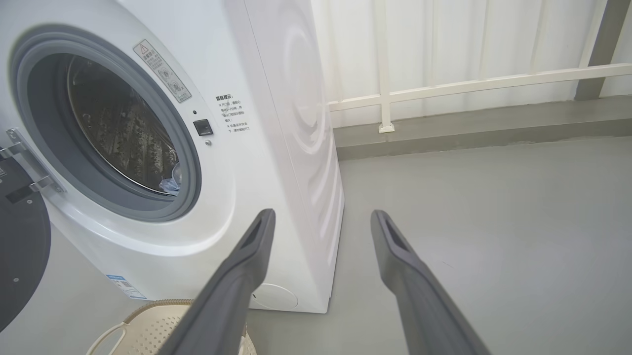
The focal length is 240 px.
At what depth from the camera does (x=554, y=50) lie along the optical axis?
0.886 metres

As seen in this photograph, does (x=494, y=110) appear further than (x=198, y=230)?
Yes

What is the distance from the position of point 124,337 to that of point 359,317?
47.9cm

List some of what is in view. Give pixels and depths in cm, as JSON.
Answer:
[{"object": "pale wall", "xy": [459, 49], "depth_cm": 94.5}]

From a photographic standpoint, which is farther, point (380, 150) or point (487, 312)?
point (380, 150)

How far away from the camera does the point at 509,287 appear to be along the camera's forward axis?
0.502 m

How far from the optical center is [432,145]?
100.9 centimetres

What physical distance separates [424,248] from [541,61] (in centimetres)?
93.8

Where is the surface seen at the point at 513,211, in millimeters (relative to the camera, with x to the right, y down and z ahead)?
(539, 35, 663)

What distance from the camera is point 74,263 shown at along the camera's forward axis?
0.886 meters

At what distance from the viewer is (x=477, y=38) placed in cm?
91.3

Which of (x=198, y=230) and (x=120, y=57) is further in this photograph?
(x=198, y=230)

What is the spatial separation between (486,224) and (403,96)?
65.0 cm

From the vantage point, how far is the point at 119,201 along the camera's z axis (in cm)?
48.4

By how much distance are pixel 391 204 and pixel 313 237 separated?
1.415ft

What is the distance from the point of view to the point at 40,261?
0.437 m

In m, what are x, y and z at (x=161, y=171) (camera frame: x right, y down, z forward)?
(-0.354, -0.063, 0.557)

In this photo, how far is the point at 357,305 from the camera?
546 millimetres
